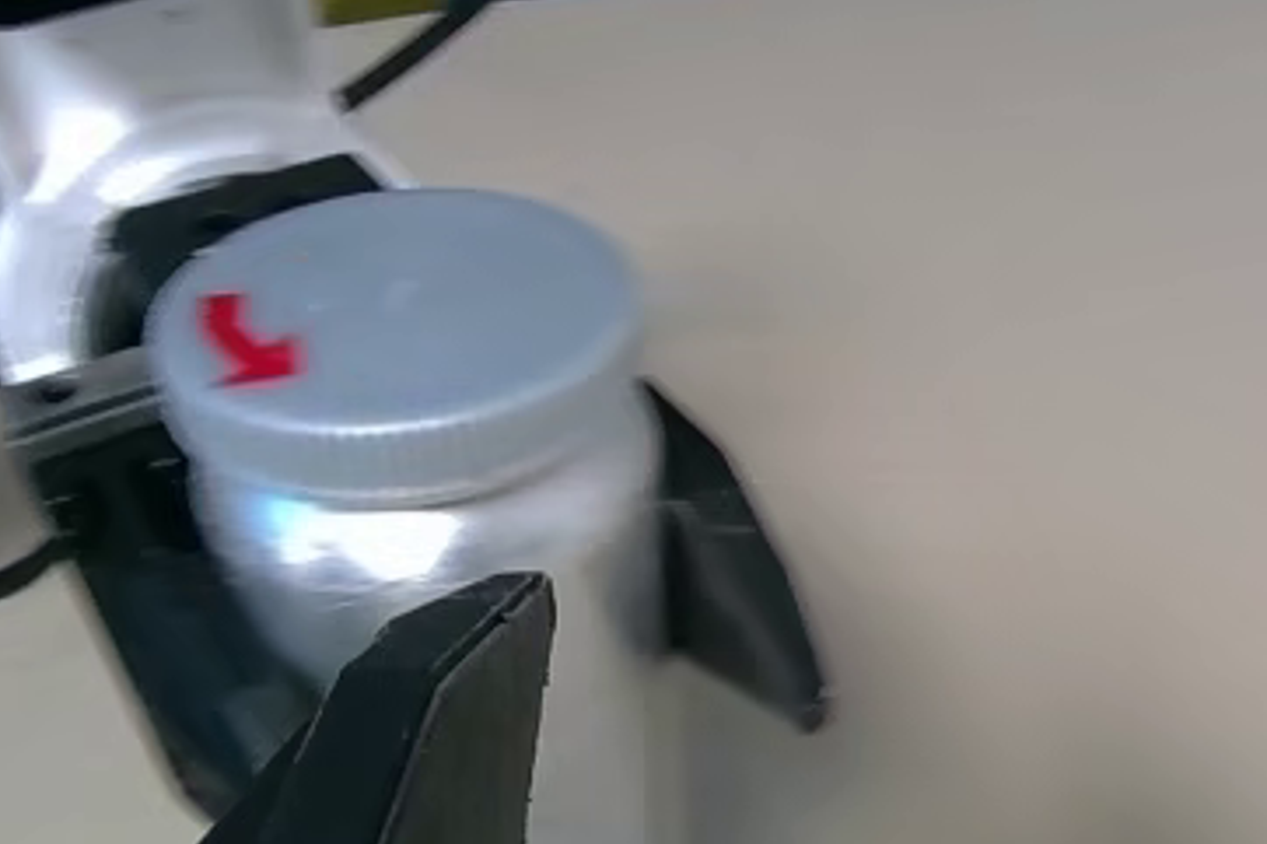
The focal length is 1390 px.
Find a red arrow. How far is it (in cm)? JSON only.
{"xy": [232, 348], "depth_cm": 15.3}
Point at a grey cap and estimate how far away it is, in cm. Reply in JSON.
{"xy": [460, 299], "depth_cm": 16.1}
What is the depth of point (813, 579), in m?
0.366
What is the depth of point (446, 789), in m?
0.092
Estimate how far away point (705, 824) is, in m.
0.312
